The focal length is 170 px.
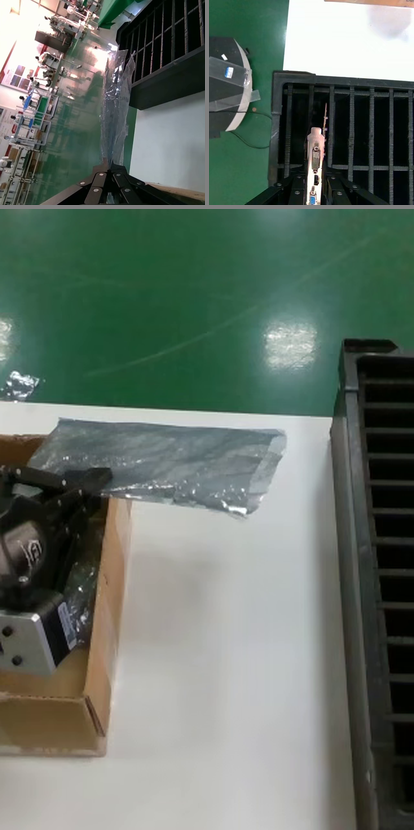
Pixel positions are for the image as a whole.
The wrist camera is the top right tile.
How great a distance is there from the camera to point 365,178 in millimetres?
324

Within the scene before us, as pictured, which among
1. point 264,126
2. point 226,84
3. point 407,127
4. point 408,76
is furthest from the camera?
point 264,126

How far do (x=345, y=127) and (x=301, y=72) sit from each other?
0.481 ft

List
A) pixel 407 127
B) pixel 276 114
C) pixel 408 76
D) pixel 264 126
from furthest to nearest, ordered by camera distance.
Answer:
pixel 264 126
pixel 408 76
pixel 407 127
pixel 276 114

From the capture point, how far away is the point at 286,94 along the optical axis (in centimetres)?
31.4

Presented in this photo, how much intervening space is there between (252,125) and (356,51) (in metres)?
0.856

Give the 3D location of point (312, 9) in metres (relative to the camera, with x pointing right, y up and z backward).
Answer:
(0.002, 0.262, -0.470)

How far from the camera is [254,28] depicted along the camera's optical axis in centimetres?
112.9

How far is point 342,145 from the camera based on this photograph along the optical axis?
1.159 ft

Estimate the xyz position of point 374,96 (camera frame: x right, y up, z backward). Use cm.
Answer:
(12.4, 1.1, -33.1)

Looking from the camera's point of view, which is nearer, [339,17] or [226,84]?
[339,17]

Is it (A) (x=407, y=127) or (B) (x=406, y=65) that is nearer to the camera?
(A) (x=407, y=127)

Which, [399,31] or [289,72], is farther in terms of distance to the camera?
[399,31]

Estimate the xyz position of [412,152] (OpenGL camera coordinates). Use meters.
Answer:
(0.193, -0.096, -0.323)

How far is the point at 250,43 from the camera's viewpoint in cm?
111.9

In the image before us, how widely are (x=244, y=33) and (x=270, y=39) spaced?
0.184 metres

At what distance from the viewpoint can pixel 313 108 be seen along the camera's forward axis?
326 mm

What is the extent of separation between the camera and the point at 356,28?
1.560 ft

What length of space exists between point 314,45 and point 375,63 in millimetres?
176

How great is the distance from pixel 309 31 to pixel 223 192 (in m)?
1.119

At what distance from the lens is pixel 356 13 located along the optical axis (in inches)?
18.89

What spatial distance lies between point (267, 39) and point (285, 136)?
3.258 ft

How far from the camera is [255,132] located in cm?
108.6
